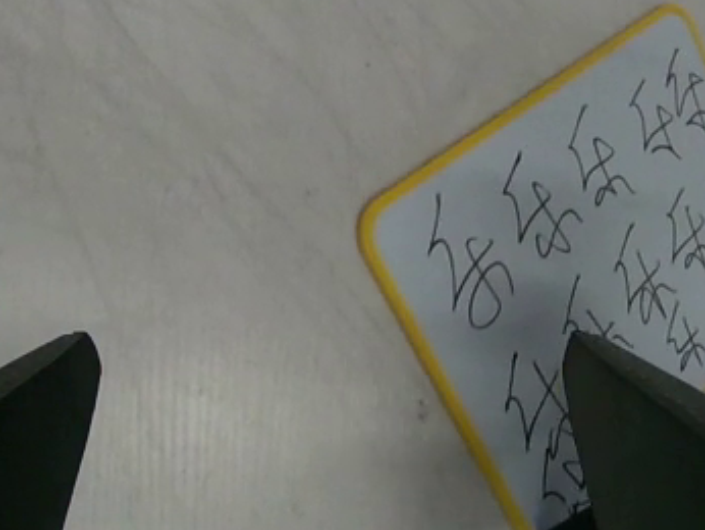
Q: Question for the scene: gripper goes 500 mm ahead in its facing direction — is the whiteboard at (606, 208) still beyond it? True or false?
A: False.
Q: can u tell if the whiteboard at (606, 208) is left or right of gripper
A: right
